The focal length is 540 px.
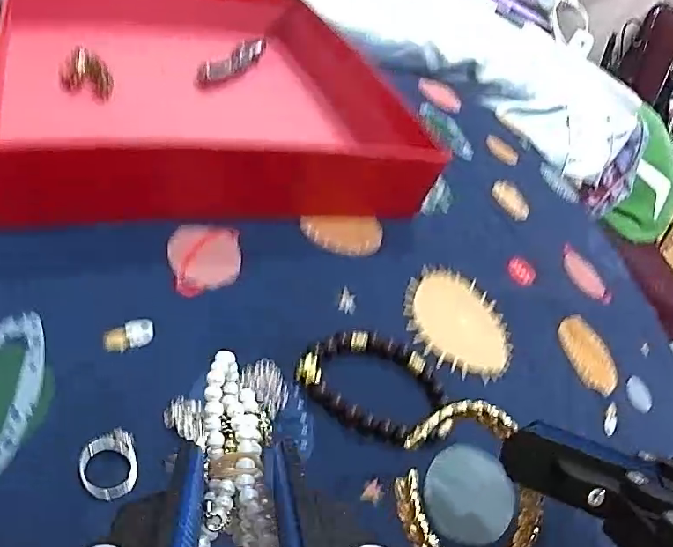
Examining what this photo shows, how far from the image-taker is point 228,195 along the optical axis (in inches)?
10.10

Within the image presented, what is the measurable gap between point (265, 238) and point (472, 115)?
33.3cm

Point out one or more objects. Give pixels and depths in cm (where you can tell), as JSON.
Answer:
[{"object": "pearls", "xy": [231, 447], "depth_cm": 12.7}, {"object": "clear ring", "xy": [109, 465]}, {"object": "silver bar", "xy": [231, 60], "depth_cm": 39.0}, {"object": "red tray", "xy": [25, 113], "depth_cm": 26.9}]

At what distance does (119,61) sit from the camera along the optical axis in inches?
13.43

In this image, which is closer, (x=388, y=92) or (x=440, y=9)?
(x=388, y=92)

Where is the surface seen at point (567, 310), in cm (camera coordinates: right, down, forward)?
(16.0, 2.2, 34.9)

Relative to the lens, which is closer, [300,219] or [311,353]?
[311,353]

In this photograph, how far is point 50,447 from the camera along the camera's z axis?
0.16 metres

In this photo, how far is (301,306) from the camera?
0.827 ft

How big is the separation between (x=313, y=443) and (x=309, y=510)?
117mm

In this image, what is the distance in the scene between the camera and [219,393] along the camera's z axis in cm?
13.3

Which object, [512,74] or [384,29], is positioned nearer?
[384,29]

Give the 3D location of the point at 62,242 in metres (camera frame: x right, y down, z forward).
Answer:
(-0.122, -0.015, 0.221)

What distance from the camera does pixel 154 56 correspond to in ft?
1.19

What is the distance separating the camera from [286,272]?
10.33 inches

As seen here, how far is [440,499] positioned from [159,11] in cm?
39.8

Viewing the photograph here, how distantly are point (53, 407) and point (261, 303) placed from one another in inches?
4.09

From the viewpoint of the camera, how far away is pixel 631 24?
3.789ft
